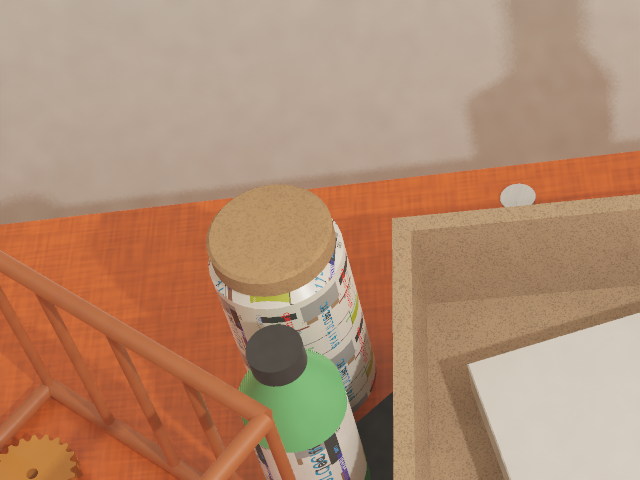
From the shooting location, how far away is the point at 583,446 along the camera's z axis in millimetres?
821

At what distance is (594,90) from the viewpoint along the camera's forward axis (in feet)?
4.276

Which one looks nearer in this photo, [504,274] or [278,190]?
[278,190]

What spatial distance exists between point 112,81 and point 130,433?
0.472 m

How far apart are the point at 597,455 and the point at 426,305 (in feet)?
0.543

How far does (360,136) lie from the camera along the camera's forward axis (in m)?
1.350

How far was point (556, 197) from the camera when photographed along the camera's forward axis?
0.977 m

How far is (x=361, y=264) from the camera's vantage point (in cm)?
97.1

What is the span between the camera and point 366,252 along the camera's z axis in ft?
3.203

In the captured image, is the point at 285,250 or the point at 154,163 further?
the point at 154,163

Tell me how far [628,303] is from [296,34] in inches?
17.83

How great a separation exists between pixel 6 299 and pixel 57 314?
60mm

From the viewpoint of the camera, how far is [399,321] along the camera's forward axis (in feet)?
2.766

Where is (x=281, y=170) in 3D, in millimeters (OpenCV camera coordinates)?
(-35, -64, 1385)

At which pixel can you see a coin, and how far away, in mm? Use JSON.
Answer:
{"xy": [517, 195], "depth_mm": 981}

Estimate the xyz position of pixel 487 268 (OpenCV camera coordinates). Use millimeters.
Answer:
(101, 17, 908)

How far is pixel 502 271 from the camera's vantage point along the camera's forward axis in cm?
91.0

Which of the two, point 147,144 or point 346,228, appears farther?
point 147,144
